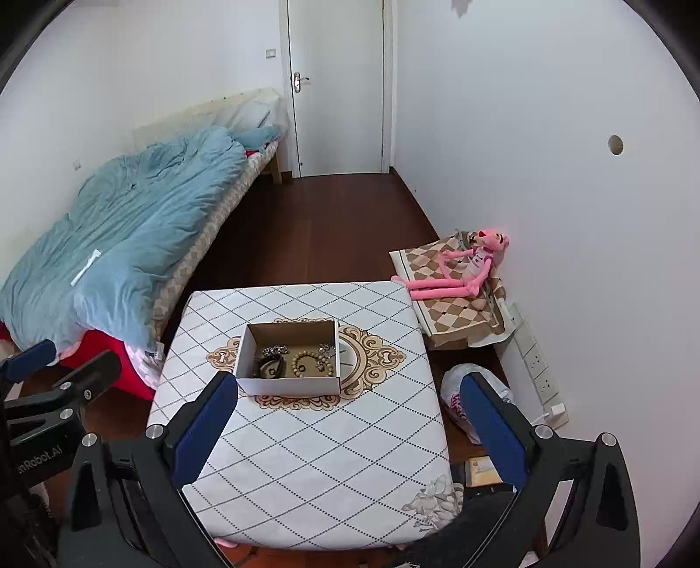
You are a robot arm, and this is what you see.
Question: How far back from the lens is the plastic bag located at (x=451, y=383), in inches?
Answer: 31.8 inches

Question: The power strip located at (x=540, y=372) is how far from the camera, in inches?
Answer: 24.6 inches

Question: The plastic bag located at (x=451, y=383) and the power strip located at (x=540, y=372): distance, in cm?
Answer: 30.0 centimeters

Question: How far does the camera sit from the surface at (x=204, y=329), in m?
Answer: 0.560 meters

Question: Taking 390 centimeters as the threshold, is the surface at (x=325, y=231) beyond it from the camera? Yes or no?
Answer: No

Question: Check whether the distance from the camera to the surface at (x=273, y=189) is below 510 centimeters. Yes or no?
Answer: Yes

